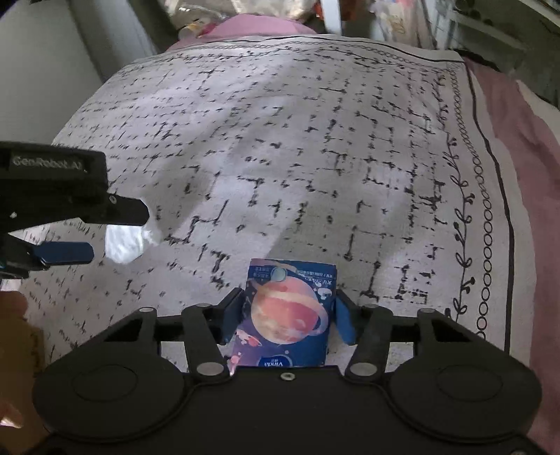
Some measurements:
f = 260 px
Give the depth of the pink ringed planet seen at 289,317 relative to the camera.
11.7 cm

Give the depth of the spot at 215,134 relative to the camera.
25.0 cm

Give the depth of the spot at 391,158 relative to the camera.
21.0 cm

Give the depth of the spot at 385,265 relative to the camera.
16.7 cm

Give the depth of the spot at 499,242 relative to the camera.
16.4 cm

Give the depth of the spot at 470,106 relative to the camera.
26.0 cm

